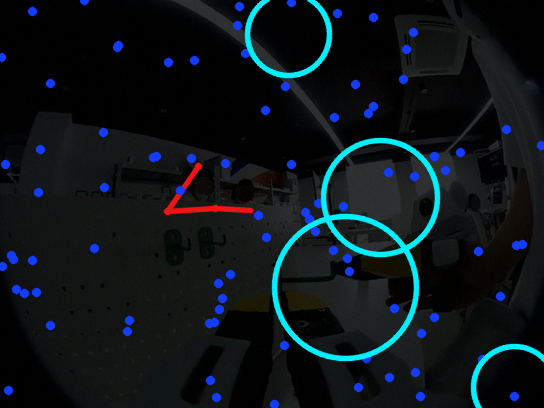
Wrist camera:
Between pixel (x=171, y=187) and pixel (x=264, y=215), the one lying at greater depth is pixel (x=171, y=187).
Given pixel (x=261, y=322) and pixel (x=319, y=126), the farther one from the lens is pixel (x=319, y=126).
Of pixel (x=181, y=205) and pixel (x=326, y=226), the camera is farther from pixel (x=326, y=226).
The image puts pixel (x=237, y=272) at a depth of 27.9 cm.
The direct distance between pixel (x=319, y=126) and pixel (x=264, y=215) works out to 354.8 cm.
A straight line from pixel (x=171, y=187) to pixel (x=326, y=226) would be 249.4 cm long.
